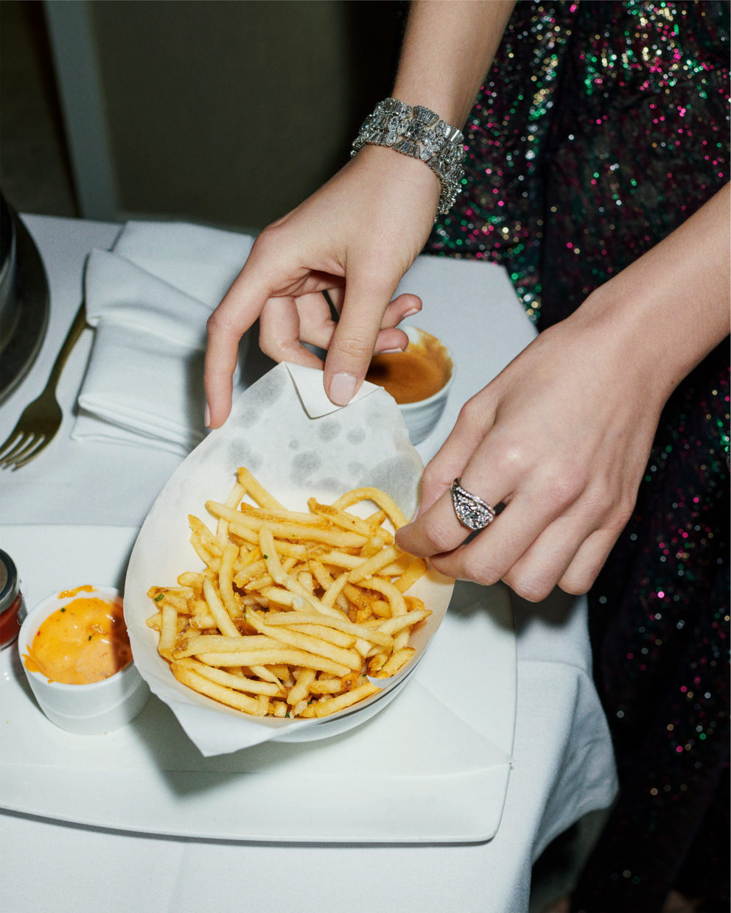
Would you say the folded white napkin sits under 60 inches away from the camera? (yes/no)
yes
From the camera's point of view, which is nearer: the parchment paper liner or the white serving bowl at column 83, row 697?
the white serving bowl
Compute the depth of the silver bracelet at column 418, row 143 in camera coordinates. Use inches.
approx. 24.4 inches
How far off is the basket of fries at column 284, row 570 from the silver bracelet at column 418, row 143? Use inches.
approx. 9.7 inches
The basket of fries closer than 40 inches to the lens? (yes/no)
yes
